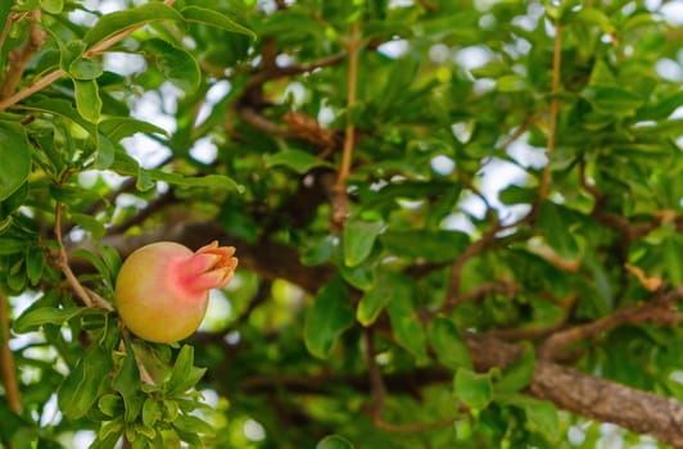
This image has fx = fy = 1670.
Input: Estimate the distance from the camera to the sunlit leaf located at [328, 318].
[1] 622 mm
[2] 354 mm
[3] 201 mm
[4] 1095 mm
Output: 4
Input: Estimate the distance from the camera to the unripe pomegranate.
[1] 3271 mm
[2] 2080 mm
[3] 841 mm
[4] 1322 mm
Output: 3
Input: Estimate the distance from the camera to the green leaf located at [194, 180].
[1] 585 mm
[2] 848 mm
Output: 2
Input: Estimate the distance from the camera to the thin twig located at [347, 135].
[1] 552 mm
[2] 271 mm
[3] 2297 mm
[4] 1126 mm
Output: 4
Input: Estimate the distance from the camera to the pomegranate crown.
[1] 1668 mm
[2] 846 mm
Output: 2
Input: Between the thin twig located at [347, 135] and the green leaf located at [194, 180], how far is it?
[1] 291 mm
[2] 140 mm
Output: 1
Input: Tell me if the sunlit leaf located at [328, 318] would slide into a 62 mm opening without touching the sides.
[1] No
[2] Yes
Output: 2
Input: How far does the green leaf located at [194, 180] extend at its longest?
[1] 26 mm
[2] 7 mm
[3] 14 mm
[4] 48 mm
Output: 4
